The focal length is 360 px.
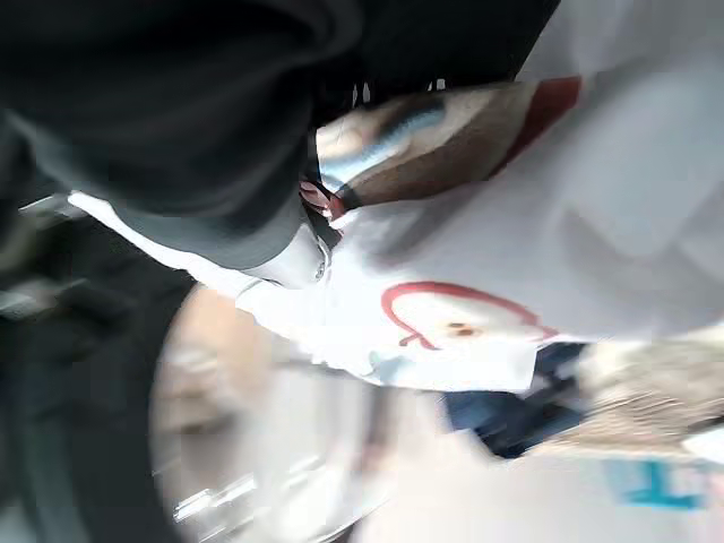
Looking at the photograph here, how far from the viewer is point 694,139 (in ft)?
0.263

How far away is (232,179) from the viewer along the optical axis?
0.245 feet

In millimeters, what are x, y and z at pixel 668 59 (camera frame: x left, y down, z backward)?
(-72, -51, -78)

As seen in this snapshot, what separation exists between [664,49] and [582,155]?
1.18 inches

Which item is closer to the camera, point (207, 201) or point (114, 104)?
point (114, 104)

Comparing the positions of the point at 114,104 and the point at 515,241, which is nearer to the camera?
the point at 114,104

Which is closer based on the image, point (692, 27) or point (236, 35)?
point (236, 35)

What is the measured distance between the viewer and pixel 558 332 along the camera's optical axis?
93 mm

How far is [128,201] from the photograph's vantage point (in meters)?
0.074

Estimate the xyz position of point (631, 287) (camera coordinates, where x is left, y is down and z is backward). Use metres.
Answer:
(-0.074, 0.000, -0.092)

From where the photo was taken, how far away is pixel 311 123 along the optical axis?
8.5 centimetres

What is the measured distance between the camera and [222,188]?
7.6cm

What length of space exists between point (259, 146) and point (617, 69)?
84 mm

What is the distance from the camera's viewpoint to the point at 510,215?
83mm

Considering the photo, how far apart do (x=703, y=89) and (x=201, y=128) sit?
4.15 inches

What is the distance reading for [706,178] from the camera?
0.267 feet

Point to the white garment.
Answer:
[474,273]

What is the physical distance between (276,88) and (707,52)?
9.3cm
